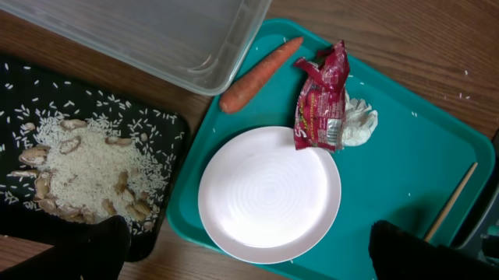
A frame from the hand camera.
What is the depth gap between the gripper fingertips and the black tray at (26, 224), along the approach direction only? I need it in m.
0.150 m

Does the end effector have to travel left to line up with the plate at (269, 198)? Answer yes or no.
no

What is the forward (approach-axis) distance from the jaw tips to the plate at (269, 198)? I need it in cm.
19.9 cm

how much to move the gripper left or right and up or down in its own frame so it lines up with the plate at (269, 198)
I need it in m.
0.026 m right, then 0.146 m down

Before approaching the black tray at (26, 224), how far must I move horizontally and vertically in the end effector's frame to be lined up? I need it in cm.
26.3 cm left, then 14.7 cm down

